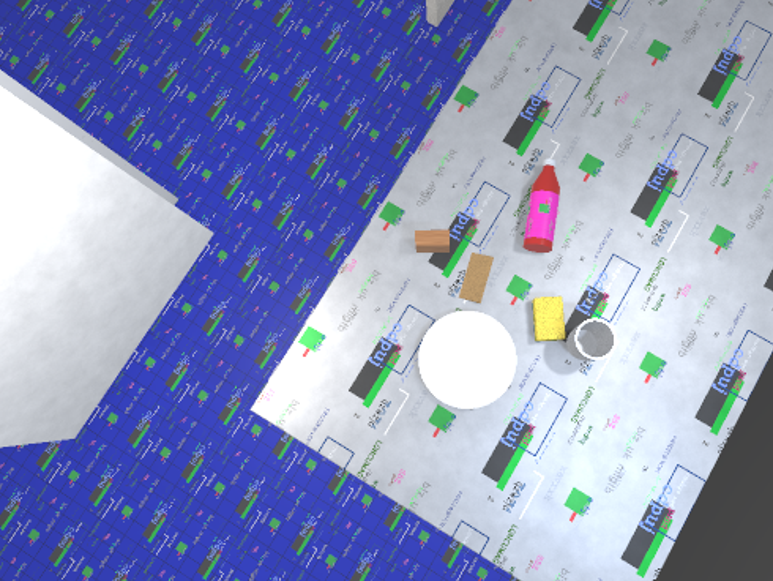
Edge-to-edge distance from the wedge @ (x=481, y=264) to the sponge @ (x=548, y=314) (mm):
107
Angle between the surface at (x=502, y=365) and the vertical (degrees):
68
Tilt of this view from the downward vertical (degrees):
13
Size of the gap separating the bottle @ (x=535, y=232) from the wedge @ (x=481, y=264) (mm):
67
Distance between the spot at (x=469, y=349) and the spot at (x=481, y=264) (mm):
191
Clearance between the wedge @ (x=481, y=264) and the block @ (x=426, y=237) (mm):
48
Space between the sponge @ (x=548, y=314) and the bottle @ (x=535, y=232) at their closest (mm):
102
